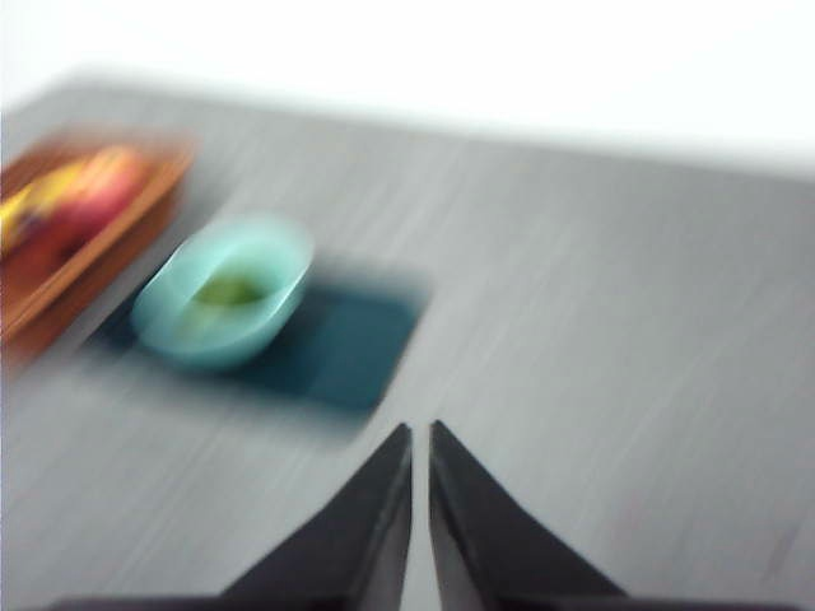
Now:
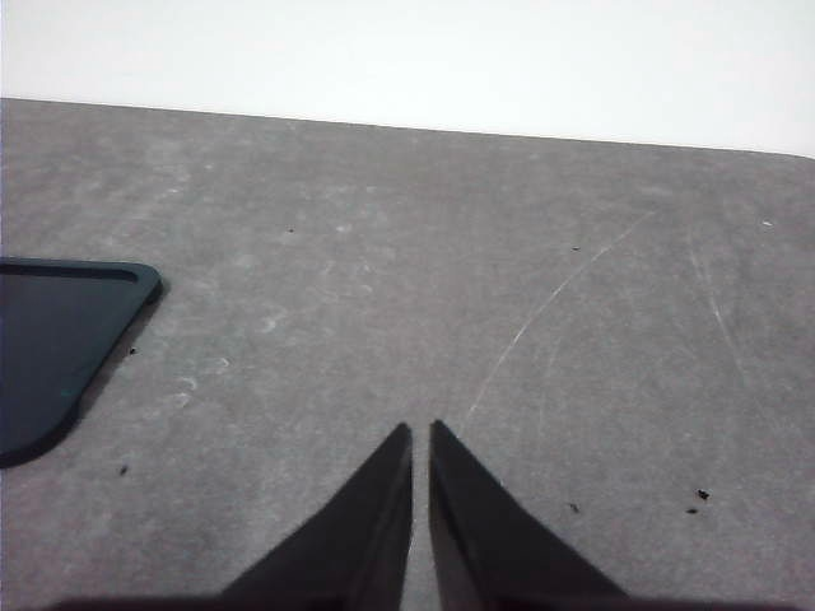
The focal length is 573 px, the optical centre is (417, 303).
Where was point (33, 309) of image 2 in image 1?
[357, 301]
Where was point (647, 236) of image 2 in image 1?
out of view
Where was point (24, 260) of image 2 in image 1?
[347, 259]
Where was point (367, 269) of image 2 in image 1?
[575, 295]
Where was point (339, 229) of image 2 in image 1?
[556, 252]
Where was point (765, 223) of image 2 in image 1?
out of view
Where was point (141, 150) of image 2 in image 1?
[410, 153]
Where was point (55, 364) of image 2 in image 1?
[374, 346]
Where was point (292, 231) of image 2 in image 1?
[520, 249]
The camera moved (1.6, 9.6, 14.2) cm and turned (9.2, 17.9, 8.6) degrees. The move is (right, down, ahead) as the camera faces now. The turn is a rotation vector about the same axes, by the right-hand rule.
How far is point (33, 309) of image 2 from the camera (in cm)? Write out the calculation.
Same point in image 1: (357, 301)
Lens distortion: small
Without the rotation = (357, 301) rotated by (-9.2, -17.9, -8.6) degrees = (169, 423)
Disparity in x = 169 − 33 = 136 px
Pixels from centre = 169 − 417 = -248 px
Depth = (focal length × move right − pixels from centre × move ahead) / disparity = (573 × 1.6 − (-248) × 14.2) / 136 = (916.8 − (-3521.6)) / 136 = 4438.4 / 136 = 32.6 cm
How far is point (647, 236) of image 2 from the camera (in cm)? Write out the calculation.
Same point in image 1: out of view, so can't triangulate
Depth ≈ 49.1 cm
